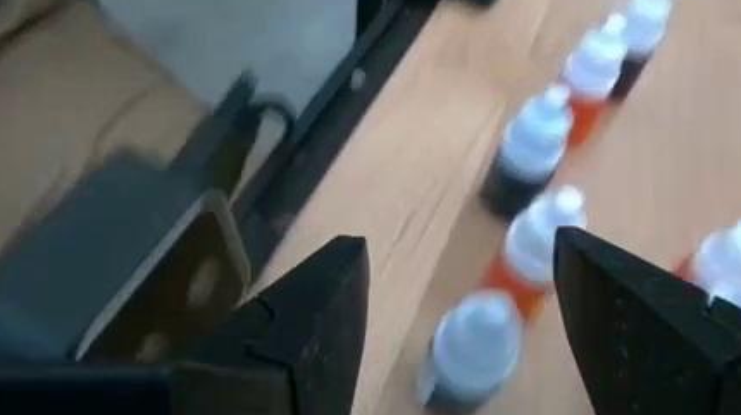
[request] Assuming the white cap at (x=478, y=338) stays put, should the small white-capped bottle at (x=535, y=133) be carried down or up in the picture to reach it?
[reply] down
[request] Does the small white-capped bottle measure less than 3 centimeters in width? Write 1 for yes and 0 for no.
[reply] 1
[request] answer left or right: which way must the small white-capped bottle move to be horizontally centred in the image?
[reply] left
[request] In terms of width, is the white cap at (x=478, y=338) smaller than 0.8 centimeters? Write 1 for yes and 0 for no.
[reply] 0
